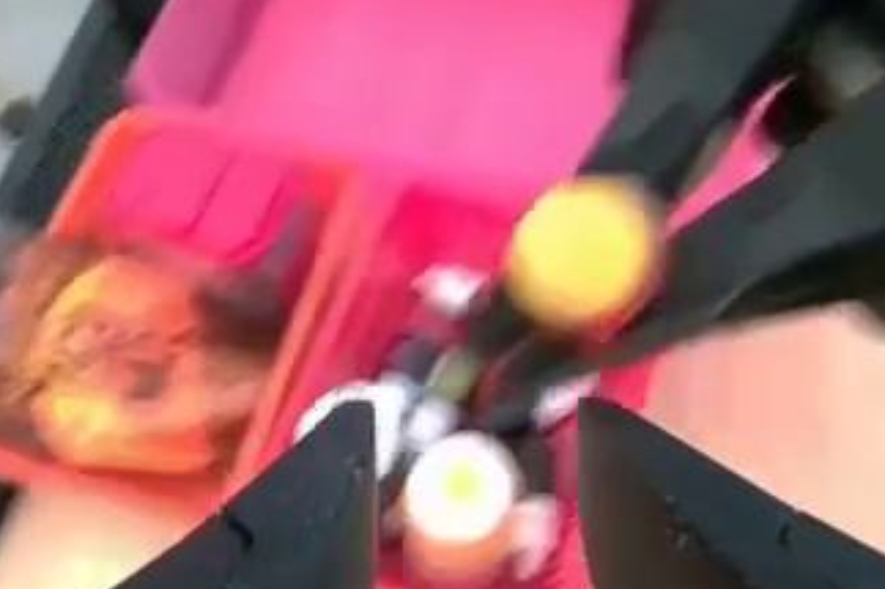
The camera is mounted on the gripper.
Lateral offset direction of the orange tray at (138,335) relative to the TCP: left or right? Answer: Left.
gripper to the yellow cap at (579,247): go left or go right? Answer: Right.
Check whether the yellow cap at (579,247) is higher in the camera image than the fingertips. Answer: Yes.
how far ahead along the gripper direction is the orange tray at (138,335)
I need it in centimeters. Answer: Approximately 21.2 centimeters.
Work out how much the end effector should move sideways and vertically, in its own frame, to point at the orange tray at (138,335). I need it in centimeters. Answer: 10.6 centimeters left / 8.1 centimeters down.
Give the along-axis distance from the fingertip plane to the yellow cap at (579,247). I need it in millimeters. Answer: Approximately 24 millimeters.
